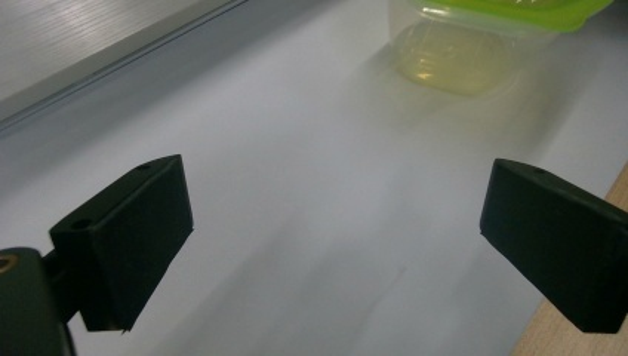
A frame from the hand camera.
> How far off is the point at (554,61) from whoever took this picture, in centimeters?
20.0 cm
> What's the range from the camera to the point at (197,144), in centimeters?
16.4 cm
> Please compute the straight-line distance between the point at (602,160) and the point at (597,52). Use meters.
0.093 m
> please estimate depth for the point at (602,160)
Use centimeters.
16.0 cm
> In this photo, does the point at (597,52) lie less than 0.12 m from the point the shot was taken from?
no
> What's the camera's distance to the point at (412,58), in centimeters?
20.0 cm
